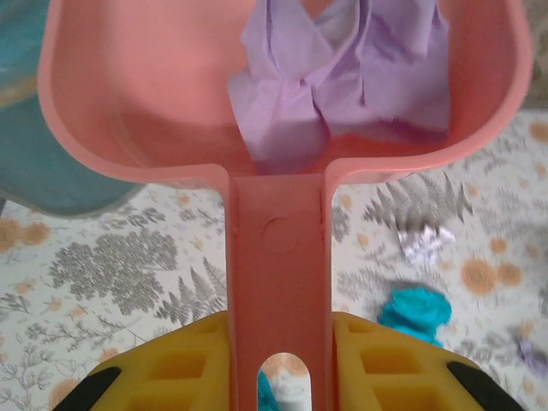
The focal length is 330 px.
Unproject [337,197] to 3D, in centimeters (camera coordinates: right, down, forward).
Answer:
(8.3, -1.2, 45.8)

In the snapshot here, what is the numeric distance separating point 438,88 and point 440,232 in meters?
0.34

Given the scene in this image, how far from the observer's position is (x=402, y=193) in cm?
46.5

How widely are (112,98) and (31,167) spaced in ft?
0.81

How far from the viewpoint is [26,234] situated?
1.394ft

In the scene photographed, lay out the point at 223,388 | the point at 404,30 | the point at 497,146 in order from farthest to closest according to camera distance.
the point at 497,146
the point at 404,30
the point at 223,388

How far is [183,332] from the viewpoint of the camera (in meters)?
0.08

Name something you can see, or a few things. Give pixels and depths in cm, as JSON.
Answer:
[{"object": "salmon-pink dustpan", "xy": [137, 103], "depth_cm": 11.9}, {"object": "lilac paper scrap", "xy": [342, 77], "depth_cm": 11.5}]

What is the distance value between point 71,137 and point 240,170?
5.6 cm

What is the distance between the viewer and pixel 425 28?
0.356ft

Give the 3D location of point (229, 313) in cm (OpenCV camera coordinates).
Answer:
(-1.1, 2.5, 7.7)

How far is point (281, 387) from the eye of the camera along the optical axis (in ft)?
1.23

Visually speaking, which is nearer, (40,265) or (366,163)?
(366,163)

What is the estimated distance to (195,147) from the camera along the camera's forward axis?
0.406 ft

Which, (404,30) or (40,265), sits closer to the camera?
(404,30)

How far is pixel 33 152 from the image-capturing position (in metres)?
0.28

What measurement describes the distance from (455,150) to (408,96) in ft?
0.14

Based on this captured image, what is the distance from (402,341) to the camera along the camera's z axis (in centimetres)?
7.3
